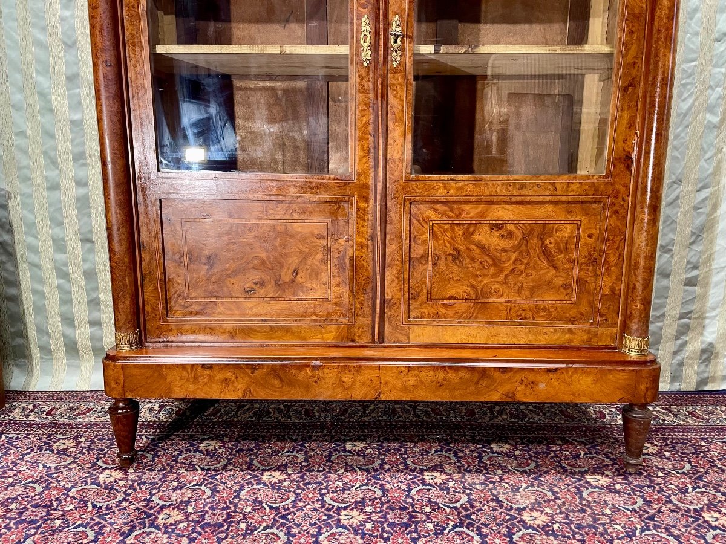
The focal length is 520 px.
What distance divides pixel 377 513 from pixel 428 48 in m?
1.04

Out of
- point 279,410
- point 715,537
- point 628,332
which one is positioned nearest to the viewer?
point 715,537

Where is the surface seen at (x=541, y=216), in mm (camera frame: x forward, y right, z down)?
(1209, 417, -131)

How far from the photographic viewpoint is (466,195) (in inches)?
47.3

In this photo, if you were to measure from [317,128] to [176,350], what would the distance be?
63 cm

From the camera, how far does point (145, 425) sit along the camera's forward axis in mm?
1516

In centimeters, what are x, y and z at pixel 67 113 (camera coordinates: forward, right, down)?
(166, -95, -51)

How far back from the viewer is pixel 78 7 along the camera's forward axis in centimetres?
160

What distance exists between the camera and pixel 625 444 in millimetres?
1269

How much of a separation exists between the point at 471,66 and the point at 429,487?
3.24ft

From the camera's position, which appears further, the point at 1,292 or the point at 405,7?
the point at 1,292

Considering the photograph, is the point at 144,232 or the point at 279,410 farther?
the point at 279,410

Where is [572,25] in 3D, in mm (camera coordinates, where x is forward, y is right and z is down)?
(1194, 485, -570)

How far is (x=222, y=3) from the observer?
4.02 ft

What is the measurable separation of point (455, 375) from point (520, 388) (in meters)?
0.15

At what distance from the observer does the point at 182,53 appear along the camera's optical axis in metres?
1.21

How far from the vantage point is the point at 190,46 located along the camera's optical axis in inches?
48.1

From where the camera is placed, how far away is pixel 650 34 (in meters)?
1.12

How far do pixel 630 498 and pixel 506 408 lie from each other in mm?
490

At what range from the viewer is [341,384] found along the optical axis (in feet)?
4.02

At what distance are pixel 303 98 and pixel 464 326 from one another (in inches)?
26.6

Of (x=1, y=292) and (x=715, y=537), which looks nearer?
(x=715, y=537)

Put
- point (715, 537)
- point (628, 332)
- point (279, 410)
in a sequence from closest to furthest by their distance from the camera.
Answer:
point (715, 537) < point (628, 332) < point (279, 410)
